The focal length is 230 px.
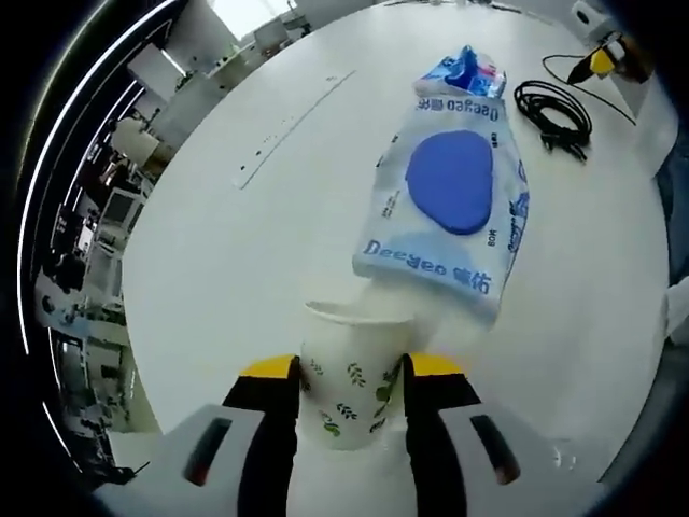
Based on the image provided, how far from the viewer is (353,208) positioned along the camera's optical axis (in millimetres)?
200

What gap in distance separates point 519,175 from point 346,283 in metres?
0.173

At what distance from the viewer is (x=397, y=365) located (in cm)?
10.0

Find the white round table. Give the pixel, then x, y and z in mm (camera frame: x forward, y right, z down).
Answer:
[237, 269], at (228, -127, 15)

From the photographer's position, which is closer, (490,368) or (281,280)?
(490,368)

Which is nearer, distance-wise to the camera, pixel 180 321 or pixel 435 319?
pixel 435 319

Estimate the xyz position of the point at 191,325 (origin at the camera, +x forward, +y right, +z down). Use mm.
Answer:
(232, -211, 91)

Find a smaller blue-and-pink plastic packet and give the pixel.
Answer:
(462,73)

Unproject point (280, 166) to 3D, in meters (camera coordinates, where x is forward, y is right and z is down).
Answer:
(0.263, -0.091, -0.114)

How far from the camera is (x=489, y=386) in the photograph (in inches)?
4.52

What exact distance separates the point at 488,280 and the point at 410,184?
0.312 feet

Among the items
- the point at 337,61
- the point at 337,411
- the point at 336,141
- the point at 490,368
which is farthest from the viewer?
the point at 337,61

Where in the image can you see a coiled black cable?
[553, 110]

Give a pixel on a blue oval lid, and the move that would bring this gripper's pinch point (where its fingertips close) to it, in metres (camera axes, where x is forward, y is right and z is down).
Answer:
(450,205), offset (0.032, 0.076, -0.088)

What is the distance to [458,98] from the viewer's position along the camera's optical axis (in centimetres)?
18.0

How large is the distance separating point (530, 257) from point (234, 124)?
1.859 feet

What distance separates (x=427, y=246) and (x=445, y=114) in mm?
152

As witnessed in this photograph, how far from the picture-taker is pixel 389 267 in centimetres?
14.0

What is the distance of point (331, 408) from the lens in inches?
3.67

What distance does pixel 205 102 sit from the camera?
959 mm

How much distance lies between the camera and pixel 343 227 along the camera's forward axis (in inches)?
7.75
